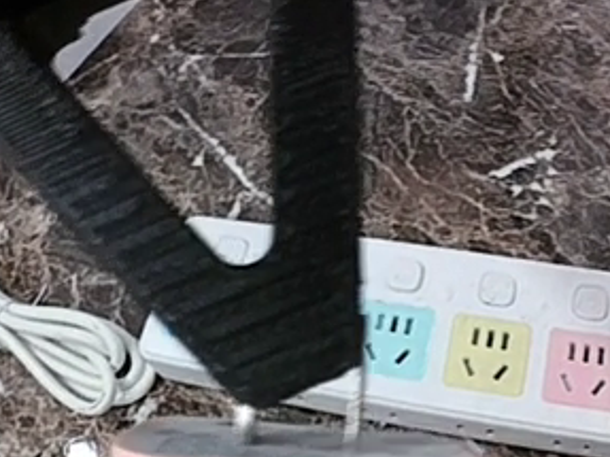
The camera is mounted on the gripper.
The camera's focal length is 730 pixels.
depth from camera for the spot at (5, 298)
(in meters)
0.381
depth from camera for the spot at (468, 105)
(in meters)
0.407
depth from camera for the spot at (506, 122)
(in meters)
0.395
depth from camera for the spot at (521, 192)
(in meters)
0.369
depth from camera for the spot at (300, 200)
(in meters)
0.073
